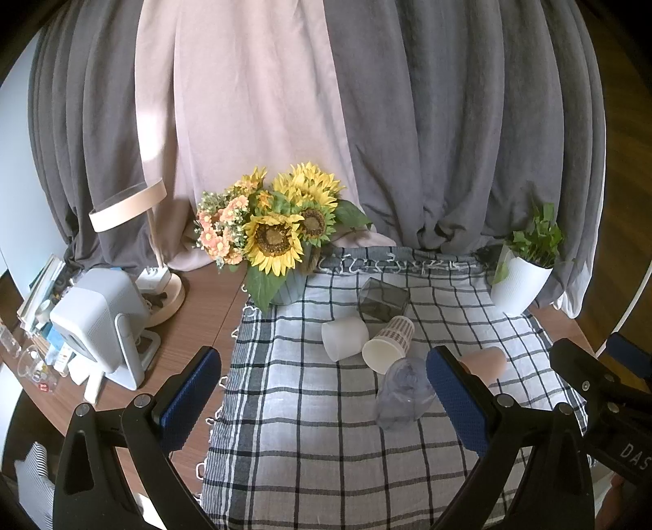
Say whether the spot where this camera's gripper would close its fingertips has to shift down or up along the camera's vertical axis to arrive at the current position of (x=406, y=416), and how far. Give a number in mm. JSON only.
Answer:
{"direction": "down", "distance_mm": 147}

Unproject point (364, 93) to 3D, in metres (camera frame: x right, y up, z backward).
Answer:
(0.083, 0.363, -0.395)

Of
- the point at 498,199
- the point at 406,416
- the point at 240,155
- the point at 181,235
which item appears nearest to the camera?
the point at 406,416

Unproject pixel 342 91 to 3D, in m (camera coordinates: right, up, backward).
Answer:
(0.041, 0.404, -0.438)

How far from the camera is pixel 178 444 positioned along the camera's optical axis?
0.201ft

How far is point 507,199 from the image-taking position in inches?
19.21

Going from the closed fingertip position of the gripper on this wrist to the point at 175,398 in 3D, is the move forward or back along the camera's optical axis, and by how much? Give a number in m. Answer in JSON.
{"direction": "back", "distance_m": 0.064}

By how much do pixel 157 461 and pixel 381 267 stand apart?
0.612m

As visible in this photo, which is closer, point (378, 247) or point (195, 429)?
point (195, 429)

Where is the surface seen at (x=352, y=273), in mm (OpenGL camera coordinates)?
(72, 7, -606)

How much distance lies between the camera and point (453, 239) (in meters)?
0.562

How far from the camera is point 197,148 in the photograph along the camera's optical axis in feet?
1.416

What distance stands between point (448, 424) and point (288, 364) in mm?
283

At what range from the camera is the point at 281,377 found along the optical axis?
38.2cm

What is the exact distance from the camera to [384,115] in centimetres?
40.6

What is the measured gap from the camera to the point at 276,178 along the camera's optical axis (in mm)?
377

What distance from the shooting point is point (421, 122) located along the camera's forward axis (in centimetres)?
41.1

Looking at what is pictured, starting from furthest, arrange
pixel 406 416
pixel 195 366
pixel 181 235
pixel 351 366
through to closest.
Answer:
pixel 181 235 > pixel 351 366 > pixel 406 416 > pixel 195 366

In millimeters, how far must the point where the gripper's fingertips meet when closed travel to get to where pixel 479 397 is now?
84

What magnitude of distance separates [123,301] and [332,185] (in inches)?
16.43

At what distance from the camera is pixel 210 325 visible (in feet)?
1.575

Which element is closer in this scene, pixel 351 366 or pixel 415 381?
pixel 415 381

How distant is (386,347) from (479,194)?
38.5 centimetres

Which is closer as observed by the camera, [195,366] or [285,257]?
[195,366]

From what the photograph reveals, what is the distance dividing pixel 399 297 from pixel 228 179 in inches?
16.82

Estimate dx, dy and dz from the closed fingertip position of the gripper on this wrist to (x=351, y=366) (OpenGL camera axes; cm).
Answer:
(4.9, -11.6, -27.2)

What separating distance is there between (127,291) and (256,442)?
0.315 metres
